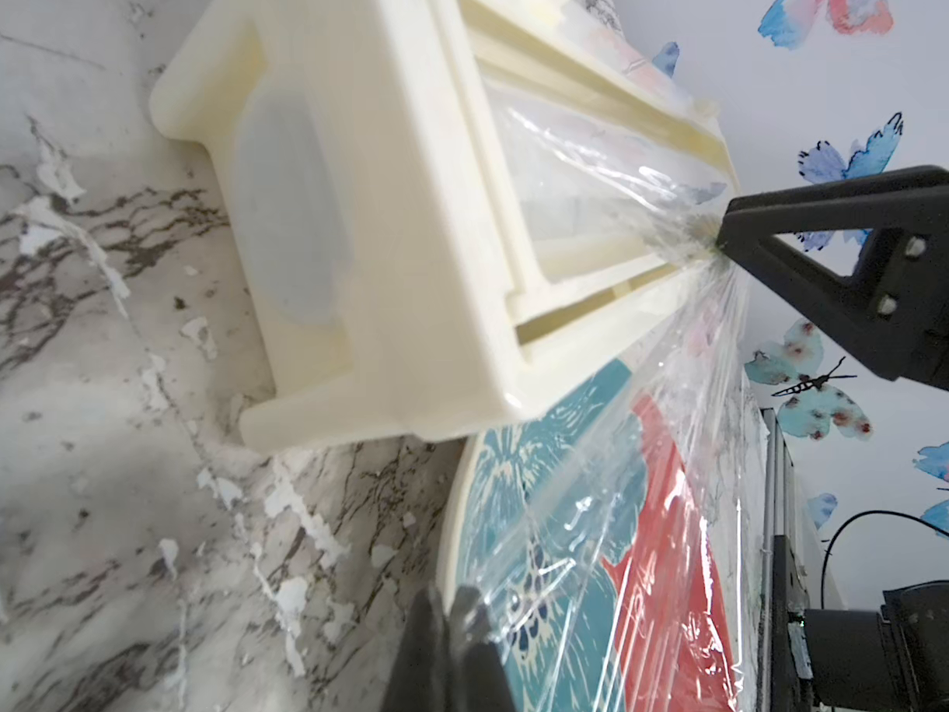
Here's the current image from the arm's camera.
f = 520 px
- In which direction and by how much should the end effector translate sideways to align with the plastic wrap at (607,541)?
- 70 mm right
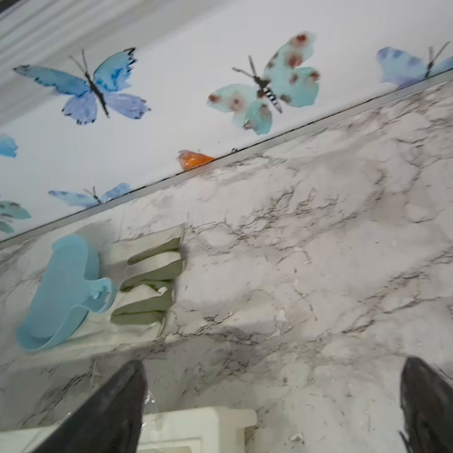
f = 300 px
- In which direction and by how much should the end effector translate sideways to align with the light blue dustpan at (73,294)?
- 270 mm left
